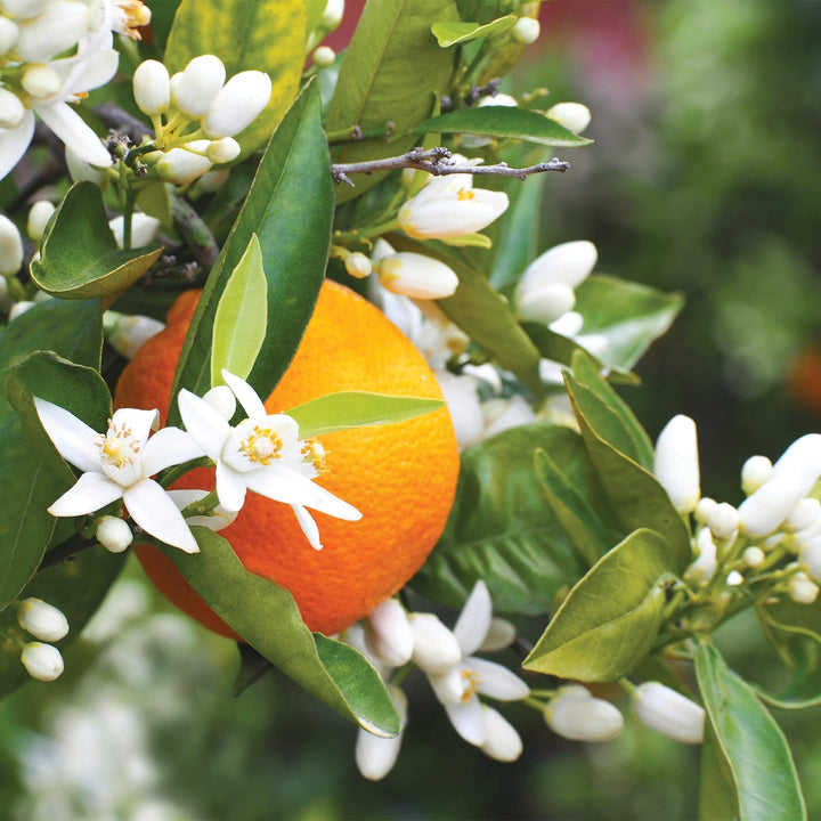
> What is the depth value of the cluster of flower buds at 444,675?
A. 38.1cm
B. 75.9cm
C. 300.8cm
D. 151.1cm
A
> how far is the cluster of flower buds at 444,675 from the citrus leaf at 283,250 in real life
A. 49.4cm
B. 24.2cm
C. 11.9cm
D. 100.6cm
C
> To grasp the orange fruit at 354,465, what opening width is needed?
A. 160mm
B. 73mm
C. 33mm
B
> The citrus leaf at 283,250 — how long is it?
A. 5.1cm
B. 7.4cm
B
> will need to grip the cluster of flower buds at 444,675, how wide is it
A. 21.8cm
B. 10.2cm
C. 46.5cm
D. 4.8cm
D
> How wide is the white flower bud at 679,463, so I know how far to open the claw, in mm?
10mm
